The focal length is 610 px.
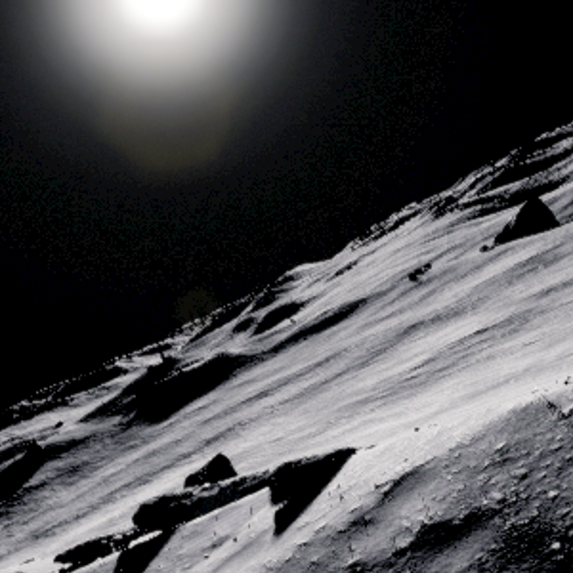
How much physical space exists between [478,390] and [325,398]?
27788mm

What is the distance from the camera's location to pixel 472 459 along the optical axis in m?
5.15

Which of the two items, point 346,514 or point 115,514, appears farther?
point 115,514

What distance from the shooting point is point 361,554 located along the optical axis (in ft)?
15.6

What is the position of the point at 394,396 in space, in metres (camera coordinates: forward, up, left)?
(46.55, -8.60, -7.90)

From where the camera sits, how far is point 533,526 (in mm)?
4027

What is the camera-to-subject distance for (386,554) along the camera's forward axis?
4.57m

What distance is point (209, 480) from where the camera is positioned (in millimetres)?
25073

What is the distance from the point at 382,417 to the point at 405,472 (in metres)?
35.7

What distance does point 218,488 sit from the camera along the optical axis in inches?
398

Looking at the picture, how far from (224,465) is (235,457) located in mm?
26439

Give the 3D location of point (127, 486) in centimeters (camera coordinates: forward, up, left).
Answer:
(6838, -2400, 1910)

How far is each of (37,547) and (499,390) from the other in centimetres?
5058

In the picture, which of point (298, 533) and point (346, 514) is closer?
point (346, 514)

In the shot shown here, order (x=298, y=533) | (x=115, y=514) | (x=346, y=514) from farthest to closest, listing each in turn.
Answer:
(x=115, y=514) > (x=298, y=533) > (x=346, y=514)

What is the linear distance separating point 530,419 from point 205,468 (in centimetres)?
2250

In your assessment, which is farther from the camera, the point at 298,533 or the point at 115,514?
the point at 115,514

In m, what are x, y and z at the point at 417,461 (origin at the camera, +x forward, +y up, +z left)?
(5.75, -1.68, -1.21)

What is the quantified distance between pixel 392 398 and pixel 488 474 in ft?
139

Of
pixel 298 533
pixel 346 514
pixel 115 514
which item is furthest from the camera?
pixel 115 514

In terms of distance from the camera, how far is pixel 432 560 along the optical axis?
4223mm

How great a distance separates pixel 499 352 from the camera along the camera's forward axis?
4565 centimetres

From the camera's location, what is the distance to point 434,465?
5.43 meters
